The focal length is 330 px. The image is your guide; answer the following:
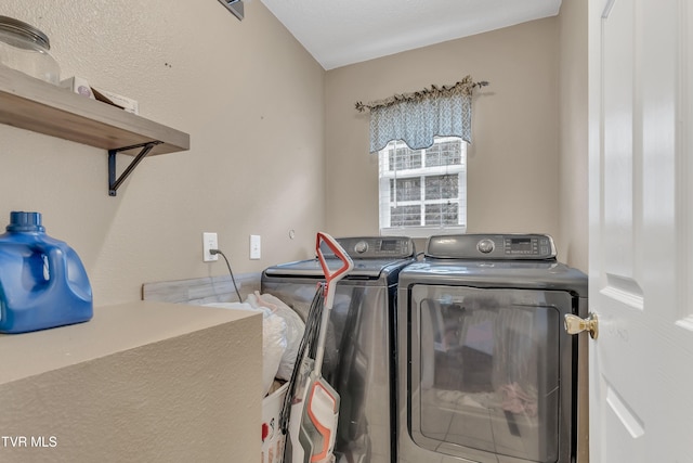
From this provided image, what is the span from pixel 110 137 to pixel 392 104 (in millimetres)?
1957

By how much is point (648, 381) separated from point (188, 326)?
93 cm

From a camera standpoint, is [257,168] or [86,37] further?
[257,168]

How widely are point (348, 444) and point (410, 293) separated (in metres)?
0.78

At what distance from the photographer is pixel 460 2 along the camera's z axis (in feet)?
6.59

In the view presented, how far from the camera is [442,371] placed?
1498 millimetres

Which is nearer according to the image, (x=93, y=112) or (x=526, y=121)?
(x=93, y=112)

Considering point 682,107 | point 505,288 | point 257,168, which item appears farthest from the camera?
point 257,168

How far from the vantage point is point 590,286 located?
96cm

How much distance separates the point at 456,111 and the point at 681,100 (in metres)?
1.94

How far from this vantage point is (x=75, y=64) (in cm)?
105

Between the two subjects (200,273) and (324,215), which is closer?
(200,273)

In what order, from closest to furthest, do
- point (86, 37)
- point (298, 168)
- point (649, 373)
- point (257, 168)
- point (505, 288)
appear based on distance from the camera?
point (649, 373) < point (86, 37) < point (505, 288) < point (257, 168) < point (298, 168)

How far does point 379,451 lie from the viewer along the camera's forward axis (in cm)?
153

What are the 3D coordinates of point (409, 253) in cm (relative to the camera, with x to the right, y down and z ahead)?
(40, 14, 211)

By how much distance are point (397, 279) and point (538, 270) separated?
62 centimetres

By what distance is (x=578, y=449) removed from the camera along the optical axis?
1.26 m

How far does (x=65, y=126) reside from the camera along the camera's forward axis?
92cm

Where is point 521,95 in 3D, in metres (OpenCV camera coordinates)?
(1.18, -0.91, 2.22)

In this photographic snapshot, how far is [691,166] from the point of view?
0.48 meters

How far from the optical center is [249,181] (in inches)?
71.9

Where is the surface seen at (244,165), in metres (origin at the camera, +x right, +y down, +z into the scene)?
(-0.55, -0.36, 1.79)

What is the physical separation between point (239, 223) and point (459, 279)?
1128mm
